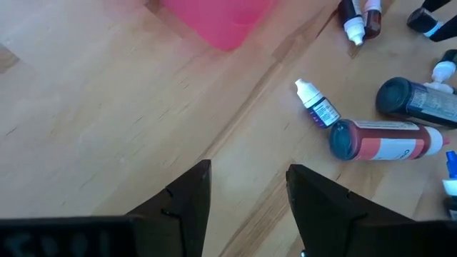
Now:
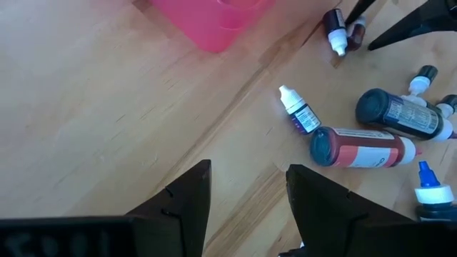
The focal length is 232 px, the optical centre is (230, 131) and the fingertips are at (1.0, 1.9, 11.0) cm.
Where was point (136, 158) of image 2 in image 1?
[154, 160]
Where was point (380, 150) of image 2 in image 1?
[405, 142]
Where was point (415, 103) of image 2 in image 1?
[440, 90]
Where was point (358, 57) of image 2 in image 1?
[377, 45]
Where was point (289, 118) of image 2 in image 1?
[307, 112]
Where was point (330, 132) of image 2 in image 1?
[351, 125]
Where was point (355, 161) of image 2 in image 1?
[378, 154]
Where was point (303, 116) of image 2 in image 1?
[321, 110]
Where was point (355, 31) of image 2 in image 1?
[372, 19]
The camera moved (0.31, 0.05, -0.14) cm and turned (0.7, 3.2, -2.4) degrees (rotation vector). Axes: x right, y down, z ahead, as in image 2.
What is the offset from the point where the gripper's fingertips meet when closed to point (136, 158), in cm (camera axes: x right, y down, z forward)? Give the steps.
In image 1: (154, 160)
Lens distortion: small
Without the rotation = (154, 160) rotated by (-0.7, -3.2, 2.4) degrees = (138, 160)
Parallax in x = 138 - 136 = 2 px, too small to triangulate
Estimated depth: about 16.5 cm
Right of the camera = (x - centre x) * depth / focal length = (136 - 230) * 16.5 / 232 = -6.7 cm
Down from the camera = (y - centre y) * depth / focal length = (158 - 131) * 16.5 / 232 = 1.9 cm
Offset = (right, down, depth) - fingertips = (-6.7, 1.9, 16.5) - (1.0, 1.9, 11.0) = (-7.7, 0.0, 5.5) cm
Between the fingers? no
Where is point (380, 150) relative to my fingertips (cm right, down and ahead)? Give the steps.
In image 1: (405, 142)
Lens distortion: small
Without the rotation = (405, 142) rotated by (-0.7, -3.2, 2.4) degrees = (385, 151)
Parallax in x = 385 - 380 = 5 px, too small to triangulate
Estimated depth: about 19.4 cm
Right of the camera: about 12.7 cm
Down from the camera: about 1.6 cm
Offset = (right, down, depth) - fingertips = (12.7, 1.6, 19.4) - (1.0, 1.9, 11.0) = (11.7, -0.3, 8.4) cm
Between the fingers? no
